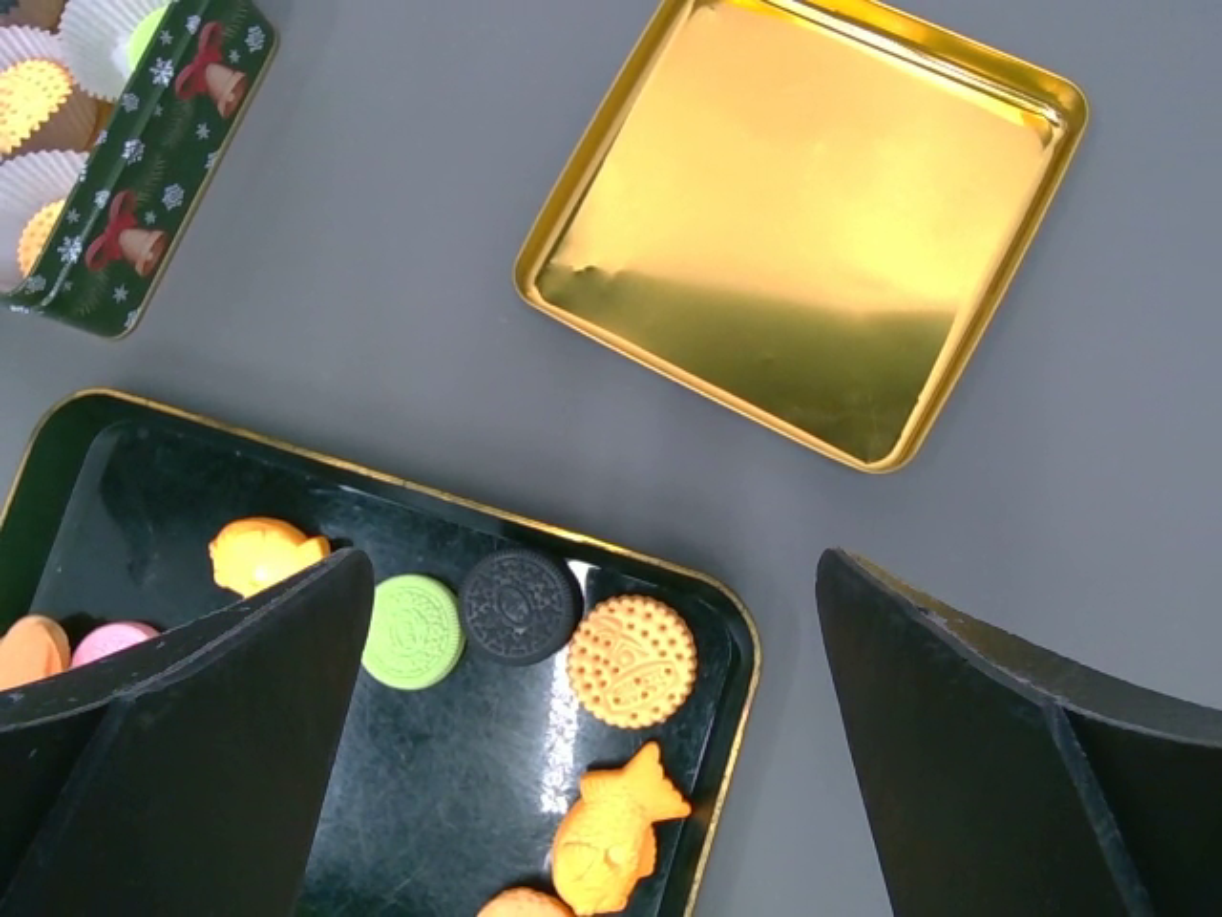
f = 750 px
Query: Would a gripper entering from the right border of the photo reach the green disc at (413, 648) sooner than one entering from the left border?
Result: No
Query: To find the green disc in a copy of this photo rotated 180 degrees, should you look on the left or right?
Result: Right
